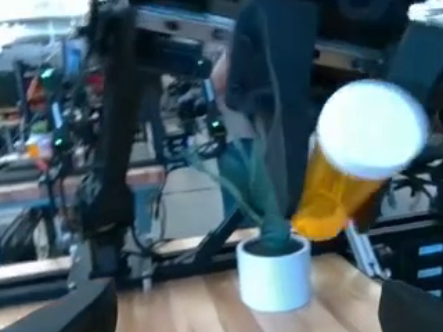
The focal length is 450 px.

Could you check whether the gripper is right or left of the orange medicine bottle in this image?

left

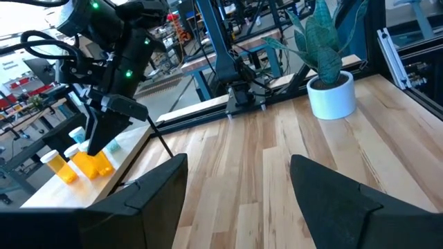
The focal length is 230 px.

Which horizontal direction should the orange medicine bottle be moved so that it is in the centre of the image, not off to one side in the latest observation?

right

